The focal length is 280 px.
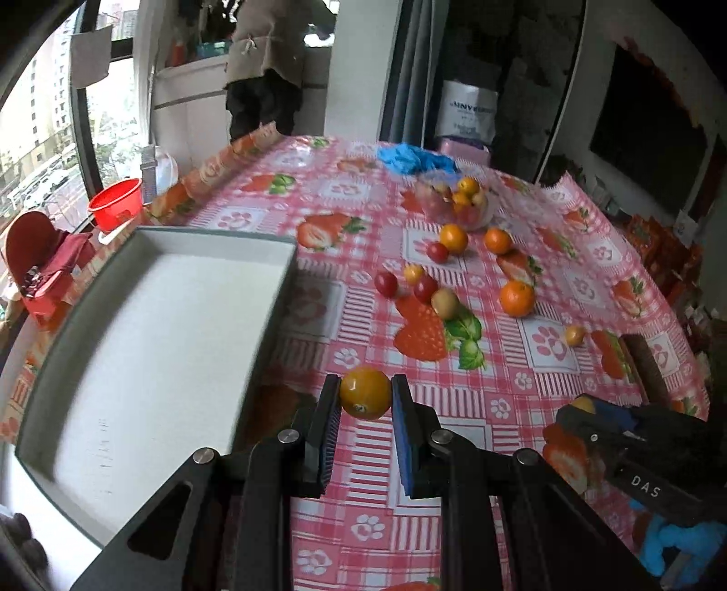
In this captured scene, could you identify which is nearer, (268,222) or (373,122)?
(268,222)

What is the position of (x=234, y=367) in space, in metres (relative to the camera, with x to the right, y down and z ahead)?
(-0.100, 0.043, 0.194)

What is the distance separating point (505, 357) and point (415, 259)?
14.7 cm

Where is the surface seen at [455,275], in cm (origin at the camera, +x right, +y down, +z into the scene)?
(10.1, -3.9, 30.3)

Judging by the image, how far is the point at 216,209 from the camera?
343 mm

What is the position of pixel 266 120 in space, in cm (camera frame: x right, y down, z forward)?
(-46.0, -87.8, 102.0)

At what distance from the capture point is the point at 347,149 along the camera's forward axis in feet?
1.836

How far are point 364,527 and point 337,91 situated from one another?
4.760ft

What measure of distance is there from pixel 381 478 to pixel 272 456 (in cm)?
11.7

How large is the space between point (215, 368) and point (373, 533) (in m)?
0.162

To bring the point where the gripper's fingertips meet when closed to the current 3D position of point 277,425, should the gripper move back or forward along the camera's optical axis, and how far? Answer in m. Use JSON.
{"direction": "forward", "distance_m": 0.043}

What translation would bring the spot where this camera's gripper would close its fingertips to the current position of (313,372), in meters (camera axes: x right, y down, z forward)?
(-0.040, 0.011, 0.075)

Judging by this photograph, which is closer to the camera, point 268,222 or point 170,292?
point 170,292

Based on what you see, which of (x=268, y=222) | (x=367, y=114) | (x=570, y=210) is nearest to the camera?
(x=268, y=222)

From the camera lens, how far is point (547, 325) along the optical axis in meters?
0.268

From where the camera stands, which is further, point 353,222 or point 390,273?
point 353,222

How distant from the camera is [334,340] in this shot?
22.7cm

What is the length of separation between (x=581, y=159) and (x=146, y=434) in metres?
2.590

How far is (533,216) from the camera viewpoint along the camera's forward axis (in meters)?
0.470

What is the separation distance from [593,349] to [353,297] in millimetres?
293

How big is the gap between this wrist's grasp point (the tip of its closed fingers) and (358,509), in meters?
0.090

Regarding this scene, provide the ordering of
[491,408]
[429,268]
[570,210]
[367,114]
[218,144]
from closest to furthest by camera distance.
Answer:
[491,408] < [429,268] < [570,210] < [367,114] < [218,144]

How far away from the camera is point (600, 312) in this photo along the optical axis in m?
0.305

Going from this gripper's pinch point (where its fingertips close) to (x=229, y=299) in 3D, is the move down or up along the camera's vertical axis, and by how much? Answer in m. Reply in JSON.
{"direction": "up", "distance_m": 0.045}

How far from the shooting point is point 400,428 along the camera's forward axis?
0.289ft

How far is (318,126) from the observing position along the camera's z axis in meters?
1.170

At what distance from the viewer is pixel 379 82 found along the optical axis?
0.970 m
